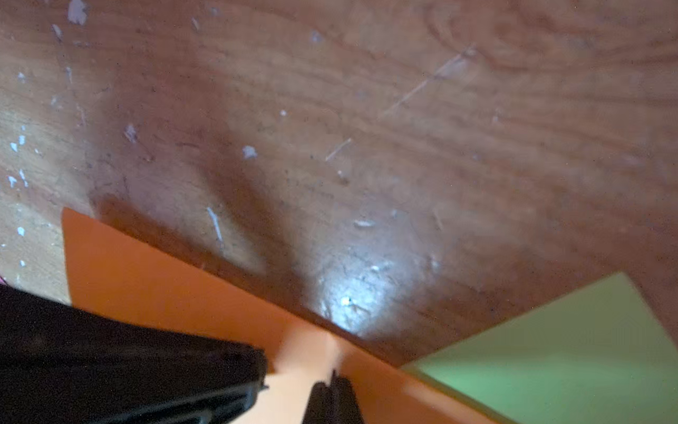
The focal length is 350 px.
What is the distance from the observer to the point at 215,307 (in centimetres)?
12.0

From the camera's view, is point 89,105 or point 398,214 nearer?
point 398,214

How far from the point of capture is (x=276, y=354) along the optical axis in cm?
11.2

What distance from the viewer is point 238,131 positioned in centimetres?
10.1

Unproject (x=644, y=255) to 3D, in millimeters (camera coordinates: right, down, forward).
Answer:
(57, 8, 68)

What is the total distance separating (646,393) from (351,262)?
0.07 m

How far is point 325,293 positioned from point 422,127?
50mm

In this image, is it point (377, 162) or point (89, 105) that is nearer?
point (377, 162)

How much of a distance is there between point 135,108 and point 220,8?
0.05m

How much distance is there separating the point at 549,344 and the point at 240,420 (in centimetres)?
10.3

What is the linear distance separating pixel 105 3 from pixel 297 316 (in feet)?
0.37

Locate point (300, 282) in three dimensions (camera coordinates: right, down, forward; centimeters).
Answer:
(-1.2, 1.9, 10.4)

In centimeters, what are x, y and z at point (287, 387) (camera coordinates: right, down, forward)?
(-1.7, 5.1, 11.3)

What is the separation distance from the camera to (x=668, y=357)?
0.230 feet

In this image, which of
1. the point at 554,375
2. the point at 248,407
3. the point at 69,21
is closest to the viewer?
the point at 554,375

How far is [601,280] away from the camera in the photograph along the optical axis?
0.07 meters

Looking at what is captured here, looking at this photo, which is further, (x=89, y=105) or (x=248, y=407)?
(x=89, y=105)

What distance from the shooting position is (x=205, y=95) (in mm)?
103

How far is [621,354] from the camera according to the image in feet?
0.24

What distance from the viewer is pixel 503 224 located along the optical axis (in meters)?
0.08

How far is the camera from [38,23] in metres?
0.13

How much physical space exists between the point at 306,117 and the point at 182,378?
0.209 ft

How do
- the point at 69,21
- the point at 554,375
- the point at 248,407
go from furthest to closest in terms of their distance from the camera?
the point at 69,21 > the point at 248,407 > the point at 554,375
